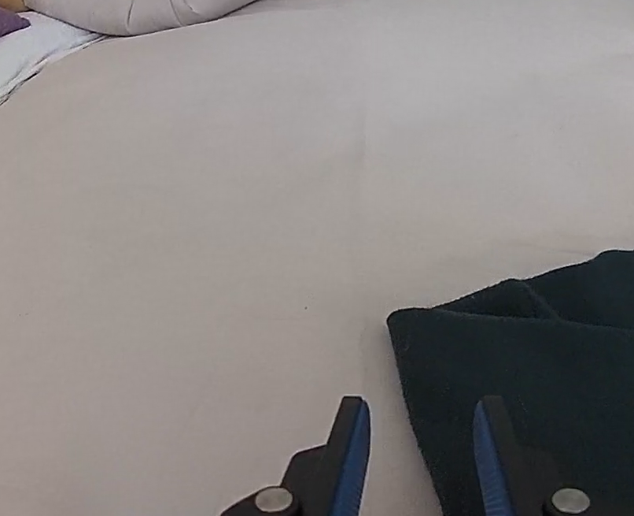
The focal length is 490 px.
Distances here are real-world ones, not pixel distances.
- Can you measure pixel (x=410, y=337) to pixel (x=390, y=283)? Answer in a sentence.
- Measured in 3D, the distance from pixel (x=410, y=337) to pixel (x=390, y=283) is 4.5 cm.
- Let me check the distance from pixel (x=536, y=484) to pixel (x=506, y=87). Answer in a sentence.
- The direct distance between pixel (x=536, y=484) and pixel (x=506, y=87) works out to 40.4 cm.
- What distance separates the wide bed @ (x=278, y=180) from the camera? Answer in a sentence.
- Seen from the camera, the wide bed @ (x=278, y=180) lies at a depth of 31.5 cm.
